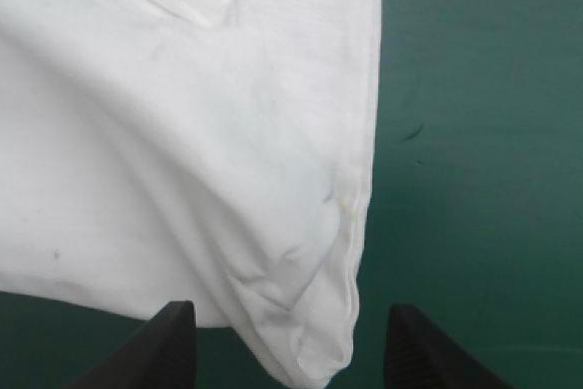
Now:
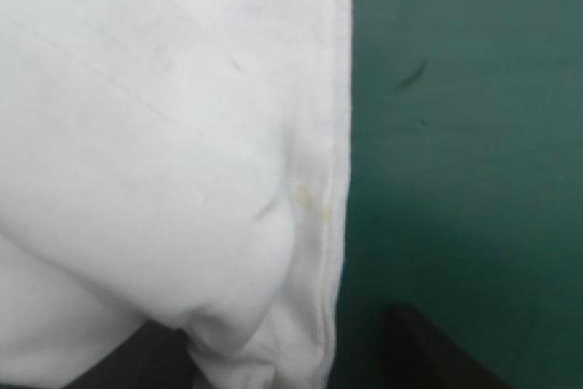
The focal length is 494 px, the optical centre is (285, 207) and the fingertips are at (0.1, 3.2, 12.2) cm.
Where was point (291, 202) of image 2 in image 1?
[336, 202]
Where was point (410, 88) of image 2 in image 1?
[412, 141]
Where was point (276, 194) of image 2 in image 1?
[331, 192]
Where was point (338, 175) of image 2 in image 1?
[363, 192]
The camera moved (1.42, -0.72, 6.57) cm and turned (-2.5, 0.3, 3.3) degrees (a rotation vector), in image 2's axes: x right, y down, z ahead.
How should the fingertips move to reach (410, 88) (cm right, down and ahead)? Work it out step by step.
Match in image 1: (412, 141)
Lens distortion: small
Without the rotation = (412, 141) rotated by (2.5, -0.3, -3.3) degrees = (405, 112)
Parallax in y = 112 - 88 = 24 px
Pixels from centre = 112 - 207 = -95 px
Depth = (focal length * move down - pixels from centre * move ahead) / parallax = (494 * (-0.72) - (-95) * 6.57) / 24 = (-355.68 - (-624.15)) / 24 = 268.47 / 24 = 11.2 cm
Right of the camera = (x - centre x) * depth / focal length = (410 - 285) * 11.2 / 494 = 2.8 cm
Down from the camera = (y - centre y) * depth / focal length = (88 - 207) * 11.2 / 494 = -2.7 cm
Offset = (right, down, depth) - fingertips = (2.8, -2.7, 11.2) - (0.1, 3.2, 12.2) = (2.7, -5.9, -1.0) cm
Would the fingertips close on that exact spot? no
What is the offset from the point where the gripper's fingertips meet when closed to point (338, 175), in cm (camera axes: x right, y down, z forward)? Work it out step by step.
Match in image 1: (363, 192)
Lens distortion: small
Without the rotation = (363, 192) rotated by (2.5, -0.3, -3.3) degrees = (359, 166)
Parallax in x = 359 - 338 = 21 px
Pixels from centre = 359 - 285 = 74 px
Depth = (focal length * move right - pixels from centre * move ahead) / parallax = (494 * 1.42 - 74 * 6.57) / 21 = (701.48 - 486.18) / 21 = 215.3 / 21 = 10.3 cm
Right of the camera = (x - centre x) * depth / focal length = (338 - 285) * 10.3 / 494 = 1.1 cm
Down from the camera = (y - centre y) * depth / focal length = (175 - 207) * 10.3 / 494 = -0.7 cm
Offset = (right, down, depth) - fingertips = (1.1, -0.7, 10.3) - (0.1, 3.2, 12.2) = (1.0, -3.9, -1.9) cm
Would the fingertips close on that exact spot? no
